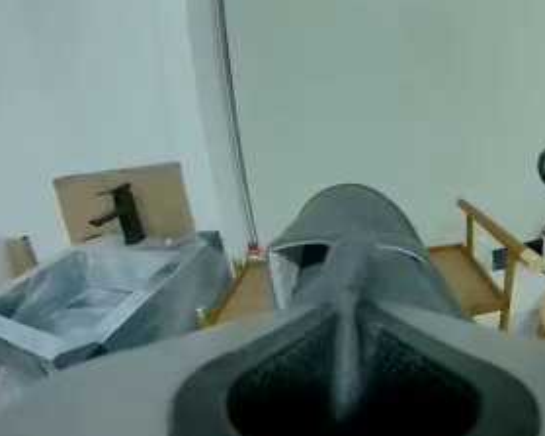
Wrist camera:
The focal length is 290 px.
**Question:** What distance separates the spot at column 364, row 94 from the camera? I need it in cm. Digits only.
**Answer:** 80.3

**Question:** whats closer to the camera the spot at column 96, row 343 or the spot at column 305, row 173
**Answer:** spot at column 96, row 343

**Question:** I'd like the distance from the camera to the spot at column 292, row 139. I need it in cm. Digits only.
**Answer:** 90.7

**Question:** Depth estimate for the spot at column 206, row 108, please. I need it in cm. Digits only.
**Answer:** 80.2

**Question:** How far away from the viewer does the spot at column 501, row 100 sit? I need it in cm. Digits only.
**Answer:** 69.9

